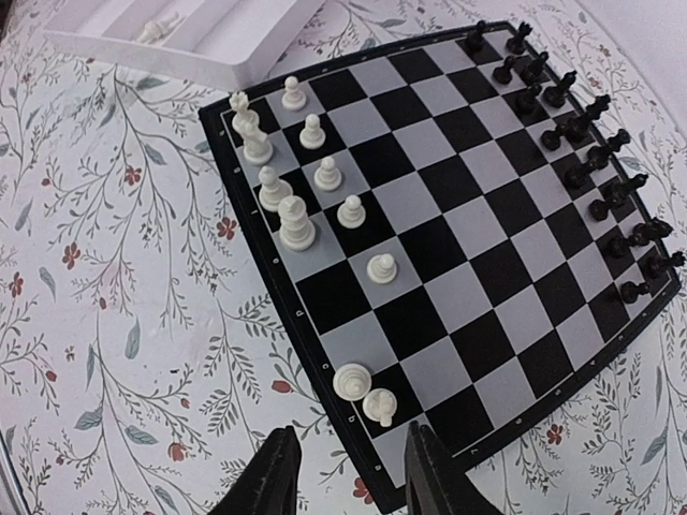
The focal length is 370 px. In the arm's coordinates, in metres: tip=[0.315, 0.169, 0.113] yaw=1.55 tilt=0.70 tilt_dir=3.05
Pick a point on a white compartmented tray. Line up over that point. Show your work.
White compartmented tray: pixel (228, 43)
Where the gripper would land: (339, 400)
Error right in the image ≈ -0.089 m
Error up in the image ≈ 0.267 m
Image right, in the arm's axes = (cos(yaw), sin(yaw)) = (cos(1.55), sin(1.55)) = (0.021, 1.000)
Image up, in the arm's axes = (-sin(yaw), cos(yaw)) = (-1.000, 0.021)
Move = error right · image right + error up · image up = -0.089 · (0.021, 1.000) + 0.267 · (-1.000, 0.021) = (-0.269, -0.083) m
Goal = tip + move = (0.315, 0.169) + (-0.269, -0.083) = (0.046, 0.086) m
Length of the move = √((-0.269)² + (-0.083)²) = 0.282 m
Lined up before the move (within 0.02 m)? 0.282 ≥ 0.02, so no
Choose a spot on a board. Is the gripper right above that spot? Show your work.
Board: pixel (501, 313)
Where the gripper would land: (339, 400)
Error right in the image ≈ 0.094 m
Error up in the image ≈ 0.043 m
Image right, in the arm's axes = (cos(yaw), sin(yaw)) = (cos(1.55), sin(1.55)) = (0.021, 1.000)
Image up, in the arm's axes = (-sin(yaw), cos(yaw)) = (-1.000, 0.021)
Move = error right · image right + error up · image up = 0.094 · (0.021, 1.000) + 0.043 · (-1.000, 0.021) = (-0.041, 0.095) m
Goal = tip + move = (0.315, 0.169) + (-0.041, 0.095) = (0.274, 0.264) m
Length of the move = √((-0.041)² + 0.095²) = 0.103 m
Lined up (within 0.02 m)? 0.103 ≥ 0.02, so no
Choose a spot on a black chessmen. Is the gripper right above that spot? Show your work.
Black chessmen: pixel (554, 93)
Where the gripper would land: (339, 400)
Error right in the image ≈ 0.169 m
Error up in the image ≈ 0.204 m
Image right, in the arm's axes = (cos(yaw), sin(yaw)) = (cos(1.55), sin(1.55)) = (0.021, 1.000)
Image up, in the arm's axes = (-sin(yaw), cos(yaw)) = (-1.000, 0.021)
Move = error right · image right + error up · image up = 0.169 · (0.021, 1.000) + 0.204 · (-1.000, 0.021) = (-0.200, 0.173) m
Goal = tip + move = (0.315, 0.169) + (-0.200, 0.173) = (0.115, 0.342) m
Length of the move = √((-0.200)² + 0.173²) = 0.264 m
Lined up (within 0.02 m)? 0.264 ≥ 0.02, so no
